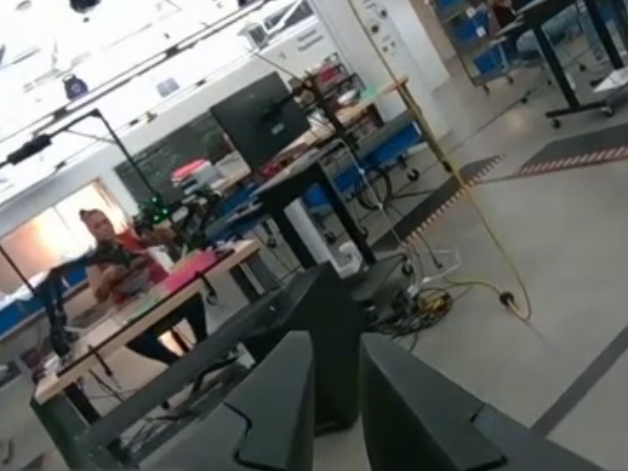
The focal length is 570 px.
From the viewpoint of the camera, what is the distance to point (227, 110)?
3.130 m

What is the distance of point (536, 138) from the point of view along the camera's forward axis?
15.209 ft

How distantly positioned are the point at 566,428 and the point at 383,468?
196.9 centimetres

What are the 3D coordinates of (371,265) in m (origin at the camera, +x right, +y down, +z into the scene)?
(0.368, 0.196, 3.713)

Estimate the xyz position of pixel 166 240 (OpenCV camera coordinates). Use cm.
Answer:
(-89.9, 3.3, 337.5)

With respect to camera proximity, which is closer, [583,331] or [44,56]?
[583,331]

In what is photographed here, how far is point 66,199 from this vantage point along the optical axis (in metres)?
4.144

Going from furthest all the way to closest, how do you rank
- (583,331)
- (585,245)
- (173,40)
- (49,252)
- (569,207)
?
(173,40) > (49,252) > (569,207) > (585,245) > (583,331)

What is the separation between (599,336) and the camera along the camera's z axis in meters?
2.110

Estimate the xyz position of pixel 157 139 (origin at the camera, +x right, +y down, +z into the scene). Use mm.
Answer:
(-1401, -850, 4990)

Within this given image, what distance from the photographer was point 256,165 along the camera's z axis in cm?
314.6

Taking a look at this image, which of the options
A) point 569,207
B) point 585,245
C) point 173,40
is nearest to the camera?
point 585,245

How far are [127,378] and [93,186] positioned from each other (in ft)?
6.012

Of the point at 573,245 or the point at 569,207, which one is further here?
the point at 569,207

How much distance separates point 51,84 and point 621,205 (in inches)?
164.87

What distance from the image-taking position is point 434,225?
4.162 m

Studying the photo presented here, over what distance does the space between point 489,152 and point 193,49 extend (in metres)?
2.821

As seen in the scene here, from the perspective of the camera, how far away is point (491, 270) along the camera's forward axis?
3.066 metres

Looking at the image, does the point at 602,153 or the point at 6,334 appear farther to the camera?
the point at 6,334

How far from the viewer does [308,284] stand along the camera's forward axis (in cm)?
262.6

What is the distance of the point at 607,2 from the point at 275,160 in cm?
284.7

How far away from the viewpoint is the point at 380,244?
425.6 centimetres

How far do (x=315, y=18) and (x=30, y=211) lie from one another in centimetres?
327.3
